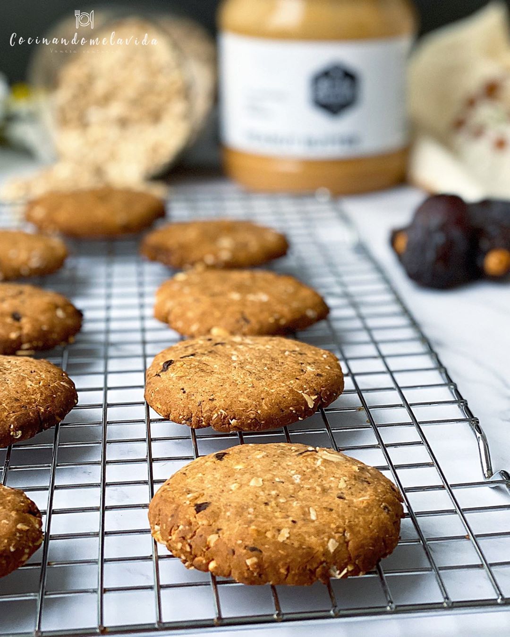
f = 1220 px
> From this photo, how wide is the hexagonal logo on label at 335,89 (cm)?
2.4 centimetres.
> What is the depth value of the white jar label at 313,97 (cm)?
60.3 centimetres.
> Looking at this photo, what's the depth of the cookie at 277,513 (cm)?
36.8 centimetres.
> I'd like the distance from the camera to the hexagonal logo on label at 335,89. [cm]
60.1 centimetres.
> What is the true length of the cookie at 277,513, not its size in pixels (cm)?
7.6 centimetres.
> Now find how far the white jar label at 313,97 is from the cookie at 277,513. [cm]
29.0 centimetres.
